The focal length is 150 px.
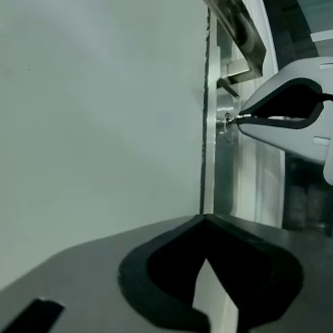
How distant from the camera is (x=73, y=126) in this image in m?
0.082

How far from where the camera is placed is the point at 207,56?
153mm

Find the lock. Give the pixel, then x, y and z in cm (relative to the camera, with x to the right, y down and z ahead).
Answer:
(228, 117), at (7.3, -5.9, 16.5)

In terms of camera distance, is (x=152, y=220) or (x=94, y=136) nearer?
(x=94, y=136)

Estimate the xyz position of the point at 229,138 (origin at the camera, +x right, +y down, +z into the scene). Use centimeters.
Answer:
(7.5, -3.3, 17.0)

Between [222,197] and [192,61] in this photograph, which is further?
[222,197]

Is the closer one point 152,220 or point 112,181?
point 112,181

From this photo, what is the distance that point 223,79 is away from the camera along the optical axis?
150mm

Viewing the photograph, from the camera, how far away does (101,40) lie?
8.1cm

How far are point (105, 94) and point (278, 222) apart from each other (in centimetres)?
32.3

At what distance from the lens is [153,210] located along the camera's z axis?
12.2 centimetres

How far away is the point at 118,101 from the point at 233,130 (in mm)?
140

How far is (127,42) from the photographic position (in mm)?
93

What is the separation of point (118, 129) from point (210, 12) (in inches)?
9.06

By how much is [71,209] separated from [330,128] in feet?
0.579

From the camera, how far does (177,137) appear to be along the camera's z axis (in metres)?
0.134

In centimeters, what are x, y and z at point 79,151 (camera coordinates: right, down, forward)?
(-5.0, -0.8, 8.6)

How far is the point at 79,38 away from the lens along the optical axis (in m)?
0.072
